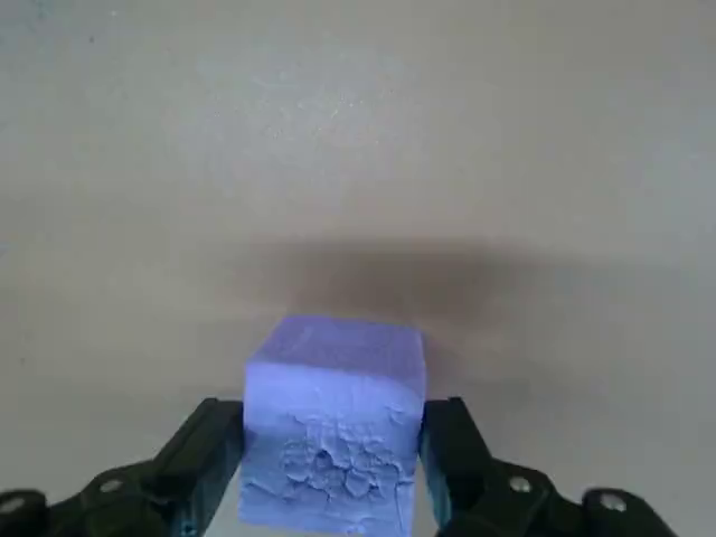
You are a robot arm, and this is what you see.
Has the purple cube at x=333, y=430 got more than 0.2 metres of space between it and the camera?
no
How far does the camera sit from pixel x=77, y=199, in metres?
about 0.189 metres
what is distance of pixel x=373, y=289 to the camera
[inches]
about 7.5 inches
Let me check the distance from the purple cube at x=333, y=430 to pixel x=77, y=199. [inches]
about 6.0 inches
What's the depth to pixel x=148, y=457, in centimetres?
about 21.0 centimetres
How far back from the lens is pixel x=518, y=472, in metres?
about 0.099 metres
